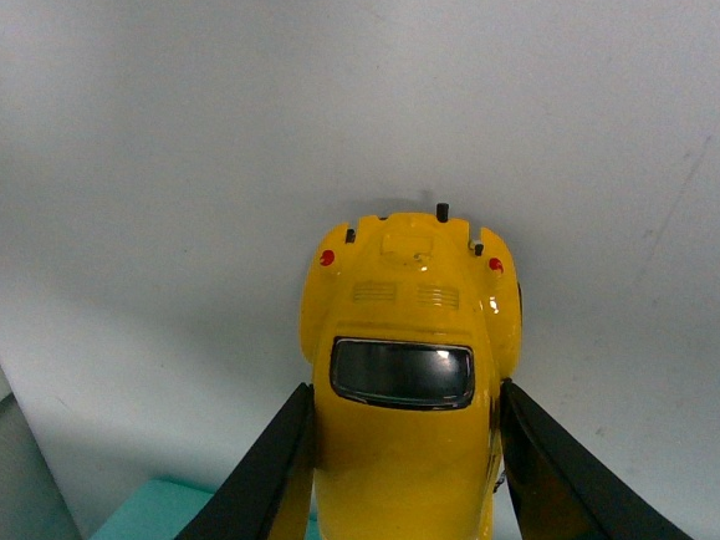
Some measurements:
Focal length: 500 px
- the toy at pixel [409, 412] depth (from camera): 8.4 cm.
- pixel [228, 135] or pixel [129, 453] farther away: Pixel [129, 453].
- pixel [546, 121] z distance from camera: 9.7 cm.
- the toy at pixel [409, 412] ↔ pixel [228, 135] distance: 7.6 cm.
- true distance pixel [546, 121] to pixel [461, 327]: 4.4 cm.
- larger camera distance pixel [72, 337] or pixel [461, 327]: Pixel [72, 337].
